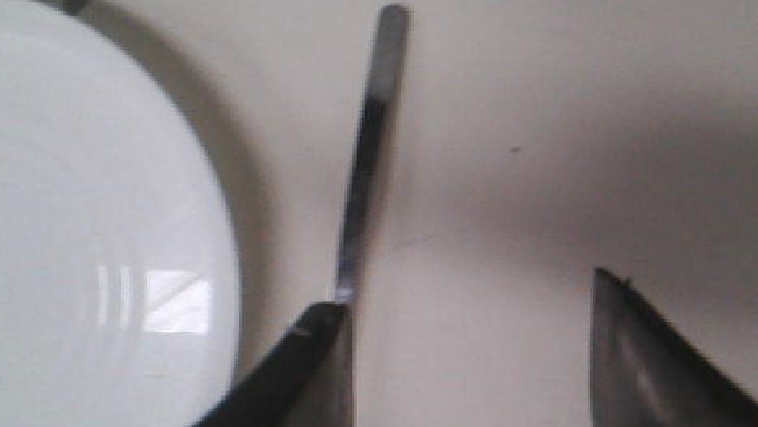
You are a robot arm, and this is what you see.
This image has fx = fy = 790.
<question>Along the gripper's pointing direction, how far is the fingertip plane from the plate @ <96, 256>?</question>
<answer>11.2 cm.</answer>
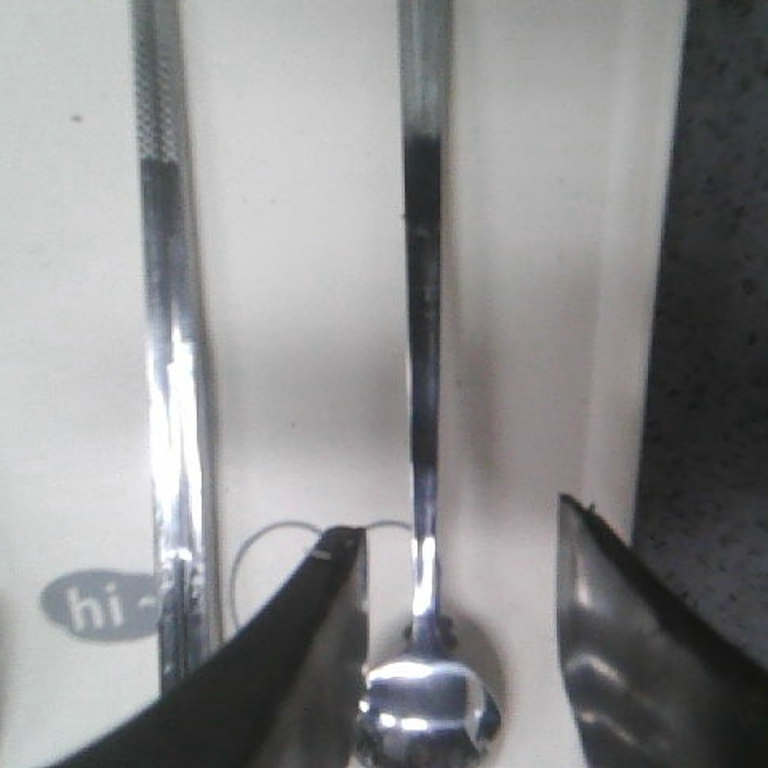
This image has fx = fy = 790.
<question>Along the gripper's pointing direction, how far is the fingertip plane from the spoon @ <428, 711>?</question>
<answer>4.4 cm.</answer>
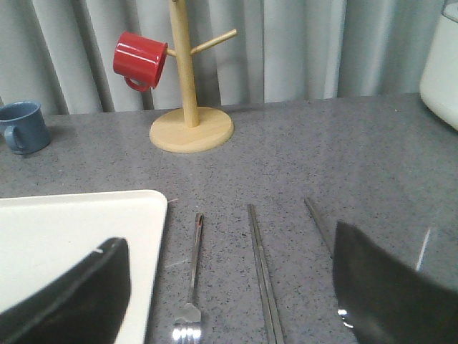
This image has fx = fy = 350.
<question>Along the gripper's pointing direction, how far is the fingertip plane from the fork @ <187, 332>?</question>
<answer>15.0 cm.</answer>
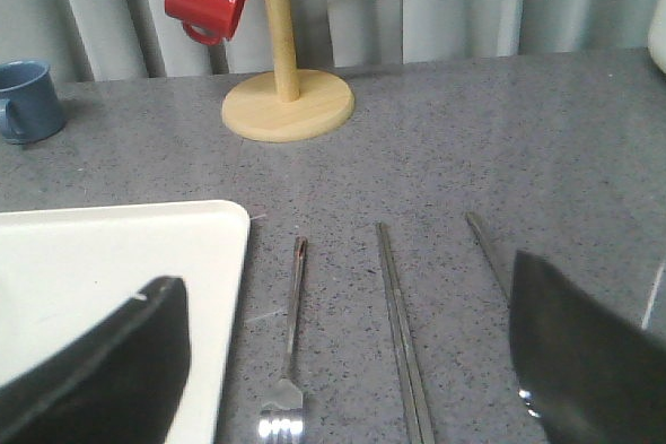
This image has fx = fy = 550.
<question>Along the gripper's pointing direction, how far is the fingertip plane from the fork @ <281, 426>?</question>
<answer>15.0 cm.</answer>
